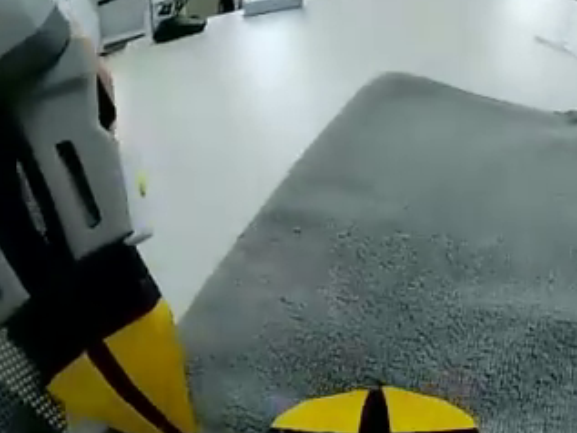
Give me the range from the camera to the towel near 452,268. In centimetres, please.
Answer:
15.2 cm
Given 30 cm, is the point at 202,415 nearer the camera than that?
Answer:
yes
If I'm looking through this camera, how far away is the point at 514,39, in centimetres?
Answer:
41.7 cm
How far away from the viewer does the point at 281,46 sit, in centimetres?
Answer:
45.8 cm
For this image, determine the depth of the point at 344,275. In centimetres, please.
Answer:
16.0 cm
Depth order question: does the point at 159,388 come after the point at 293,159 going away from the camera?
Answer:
no
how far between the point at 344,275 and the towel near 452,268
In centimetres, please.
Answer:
4.6 cm
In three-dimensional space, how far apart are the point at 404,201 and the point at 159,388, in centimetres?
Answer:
14.3 cm
